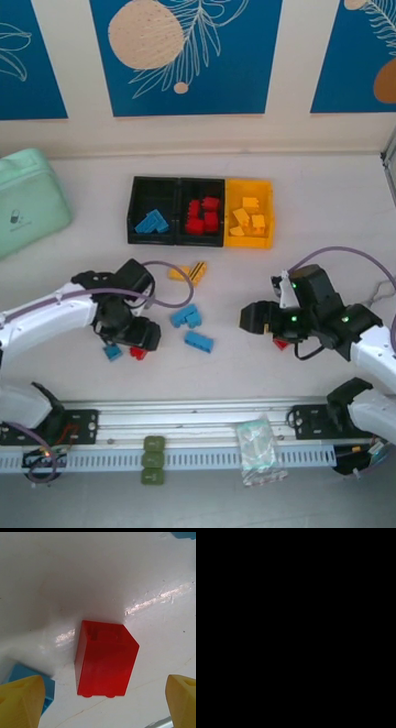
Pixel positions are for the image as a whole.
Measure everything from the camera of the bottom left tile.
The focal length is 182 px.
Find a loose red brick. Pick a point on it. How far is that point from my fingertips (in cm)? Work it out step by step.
Where the fingertips would meet: pixel (104, 684), depth: about 9.4 cm
Loose red brick: pixel (105, 659), depth: about 10.5 cm
Ahead = object depth - fingertip depth = 10.5 - 9.4 = 1.1 cm
Right of the fingertips: about 0.1 cm
Down from the fingertips: about -1.1 cm
Distance = sqrt(ahead^2 + right^2 + down^2) = sqrt(1.1^2 + 0.1^2 + (-1.1)^2) = 1.6 cm
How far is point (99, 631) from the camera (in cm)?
11.7
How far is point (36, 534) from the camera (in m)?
0.103
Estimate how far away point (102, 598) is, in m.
0.125
